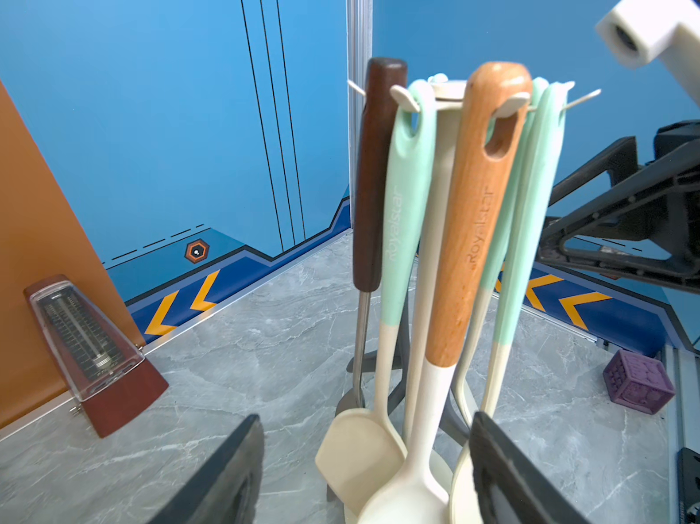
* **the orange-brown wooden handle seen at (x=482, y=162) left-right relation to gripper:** right
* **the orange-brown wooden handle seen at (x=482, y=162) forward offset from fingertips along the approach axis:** 0.05 m
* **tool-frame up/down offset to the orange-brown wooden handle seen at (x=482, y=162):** 0.07 m up
